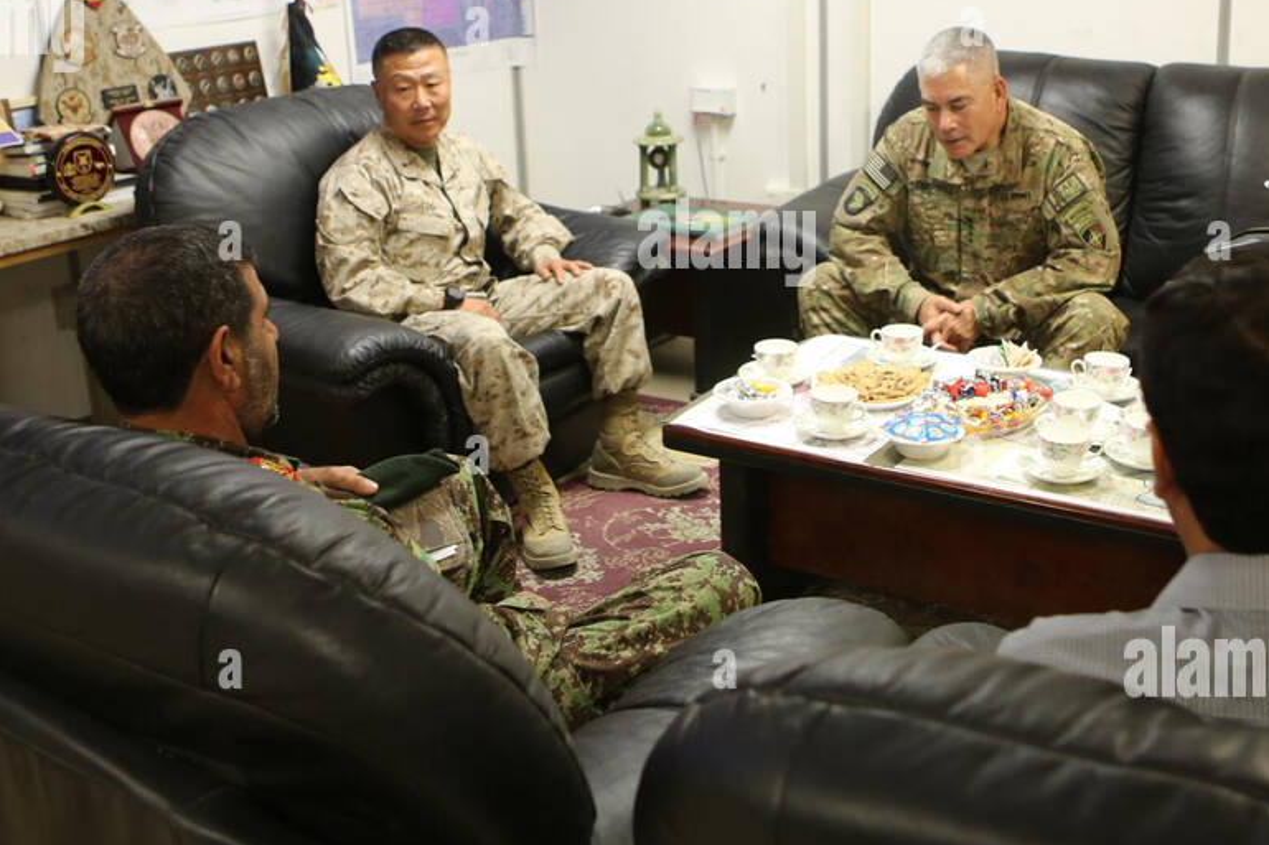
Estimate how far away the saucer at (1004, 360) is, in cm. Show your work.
Endpoints: (969, 362), (1042, 358)
Physical span: about 14.7 cm
Span in pixels = sqrt((1042 - 969)^2 + (362 - 358)^2) = 73 px
Focal length: about 1490 px
Depth = focal length * physical span / span in pixels = 1490 * 14.7 / 73 = 300.0 cm
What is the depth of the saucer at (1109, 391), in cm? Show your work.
Endpoints: (1070, 386), (1140, 391)
Physical span: about 13.0 cm
Span in pixels = sqrt((1140 - 1070)^2 + (391 - 386)^2) = 70 px
Depth = focal length * physical span / span in pixels = 1490 * 13.0 / 70 = 276.7 cm
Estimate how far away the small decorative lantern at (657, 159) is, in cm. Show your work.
Endpoints: (656, 111), (664, 204)
Physical span: about 31.1 cm
Span in pixels = sqrt((664 - 656)^2 + (204 - 111)^2) = 93 px
Depth = focal length * physical span / span in pixels = 1490 * 31.1 / 93 = 498.3 cm
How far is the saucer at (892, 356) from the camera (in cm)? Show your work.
Endpoints: (847, 359), (931, 366)
Physical span: about 17.0 cm
Span in pixels = sqrt((931 - 847)^2 + (366 - 359)^2) = 84 px
Depth = focal length * physical span / span in pixels = 1490 * 17.0 / 84 = 301.5 cm
